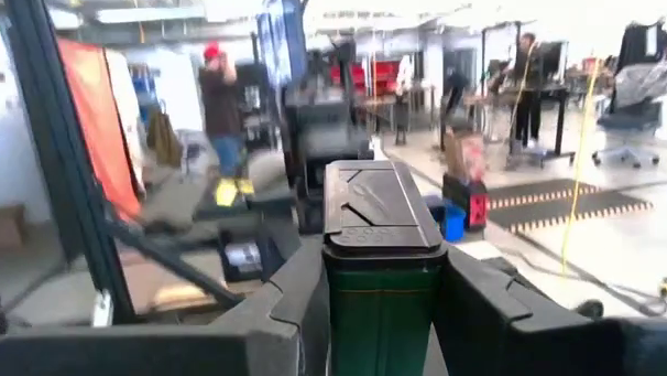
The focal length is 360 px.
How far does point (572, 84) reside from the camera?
398.5 centimetres

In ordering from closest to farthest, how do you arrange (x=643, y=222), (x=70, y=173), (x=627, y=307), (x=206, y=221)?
1. (x=70, y=173)
2. (x=206, y=221)
3. (x=627, y=307)
4. (x=643, y=222)

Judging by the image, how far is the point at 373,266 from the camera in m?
0.089

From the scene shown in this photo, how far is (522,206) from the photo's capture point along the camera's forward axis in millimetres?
3096

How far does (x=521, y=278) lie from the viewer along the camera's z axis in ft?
2.340

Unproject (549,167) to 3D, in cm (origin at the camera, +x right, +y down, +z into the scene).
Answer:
(257.1, -24.8, 415.3)

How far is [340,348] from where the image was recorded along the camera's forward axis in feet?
0.319

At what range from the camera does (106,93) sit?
335.5 centimetres

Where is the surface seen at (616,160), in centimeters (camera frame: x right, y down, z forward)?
(327.2, -31.7, 399.8)

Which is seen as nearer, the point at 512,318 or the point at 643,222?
the point at 512,318

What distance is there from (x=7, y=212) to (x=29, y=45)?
315.2cm

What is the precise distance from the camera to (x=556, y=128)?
4.147 m

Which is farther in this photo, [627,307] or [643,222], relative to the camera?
[643,222]

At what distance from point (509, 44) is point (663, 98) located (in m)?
1.697

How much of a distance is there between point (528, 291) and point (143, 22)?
457.8 centimetres

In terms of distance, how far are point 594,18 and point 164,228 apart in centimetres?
485.7

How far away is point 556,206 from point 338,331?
137.82 inches

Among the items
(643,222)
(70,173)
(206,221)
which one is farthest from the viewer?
(643,222)

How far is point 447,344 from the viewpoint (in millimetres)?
88

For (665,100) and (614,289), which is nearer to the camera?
(614,289)

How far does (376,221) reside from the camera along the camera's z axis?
9.9 cm

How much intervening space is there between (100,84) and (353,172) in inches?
154.05

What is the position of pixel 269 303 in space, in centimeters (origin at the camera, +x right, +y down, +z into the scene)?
(-1.2, 2.1, 6.6)
